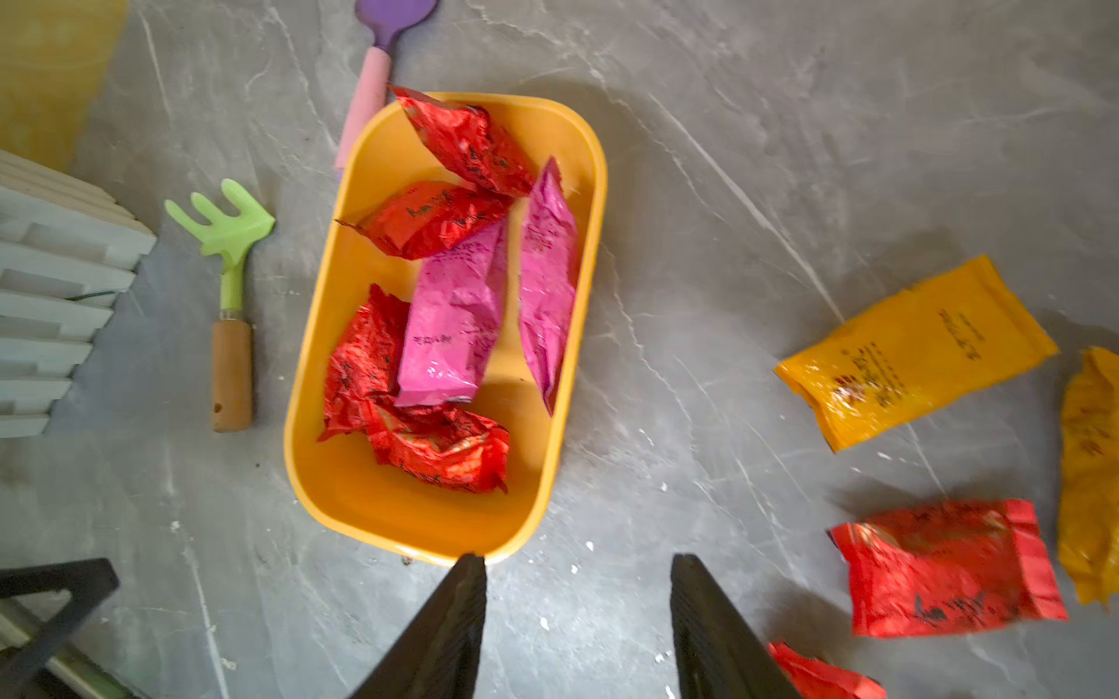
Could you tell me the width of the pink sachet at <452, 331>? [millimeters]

~57 mm.

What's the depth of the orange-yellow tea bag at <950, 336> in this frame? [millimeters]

~197 mm.

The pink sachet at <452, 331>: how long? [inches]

~4.1 in.

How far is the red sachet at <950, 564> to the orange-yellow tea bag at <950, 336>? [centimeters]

~10.5 cm.

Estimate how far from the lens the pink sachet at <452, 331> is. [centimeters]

~23.8 cm.

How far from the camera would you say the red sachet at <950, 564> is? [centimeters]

~19.3 cm.

